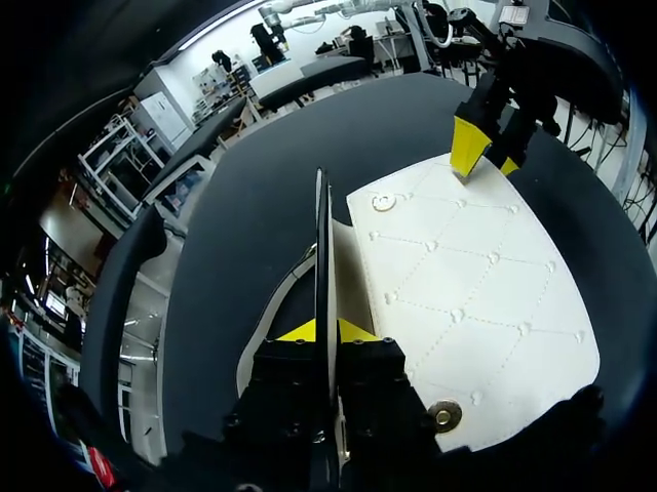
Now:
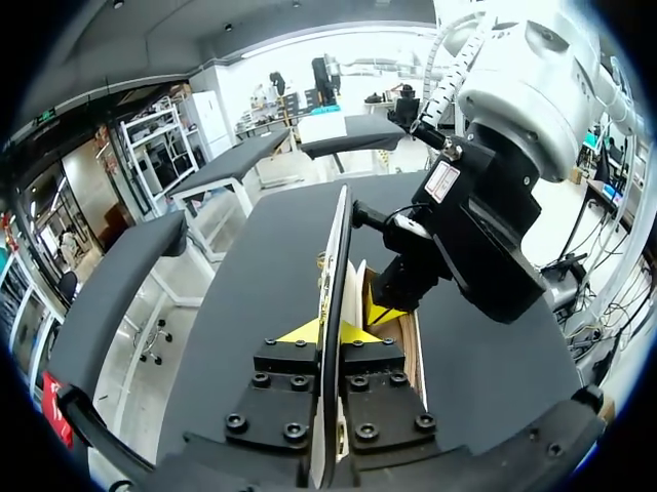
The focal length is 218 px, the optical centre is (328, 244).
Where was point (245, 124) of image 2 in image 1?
[202, 111]
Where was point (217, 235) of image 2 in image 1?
hidden
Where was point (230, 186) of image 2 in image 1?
[197, 164]
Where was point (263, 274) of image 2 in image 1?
[233, 218]
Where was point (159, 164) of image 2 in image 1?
[129, 180]
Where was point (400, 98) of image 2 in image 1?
[352, 40]
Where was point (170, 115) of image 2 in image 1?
[125, 129]
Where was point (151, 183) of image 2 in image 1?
[126, 201]
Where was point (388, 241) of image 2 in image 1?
moved
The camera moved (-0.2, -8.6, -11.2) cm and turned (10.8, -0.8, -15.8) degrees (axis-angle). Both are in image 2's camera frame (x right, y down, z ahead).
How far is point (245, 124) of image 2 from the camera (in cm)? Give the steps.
Match in image 1: (202, 111)
Lens distortion: too large to triangulate
Estimated depth ≈ 456.8 cm
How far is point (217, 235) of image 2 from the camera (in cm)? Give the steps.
Match in image 1: hidden, so can't triangulate
Estimated depth ≈ 222.2 cm
